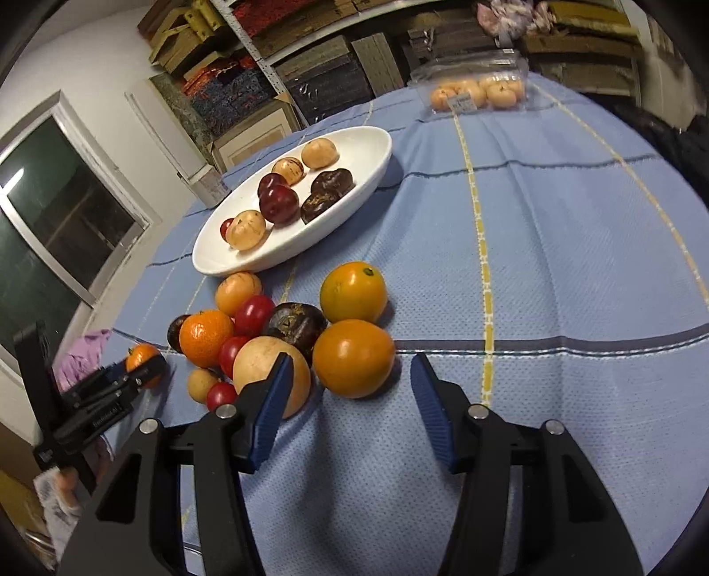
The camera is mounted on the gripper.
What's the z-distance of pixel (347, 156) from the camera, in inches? 12.5 in.
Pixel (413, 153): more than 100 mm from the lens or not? Yep.
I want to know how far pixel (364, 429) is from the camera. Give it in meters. 0.124 m.
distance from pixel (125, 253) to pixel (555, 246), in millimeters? 1666 mm.
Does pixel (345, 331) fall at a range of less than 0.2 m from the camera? Yep.
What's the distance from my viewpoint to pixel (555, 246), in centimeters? 13.1 cm.
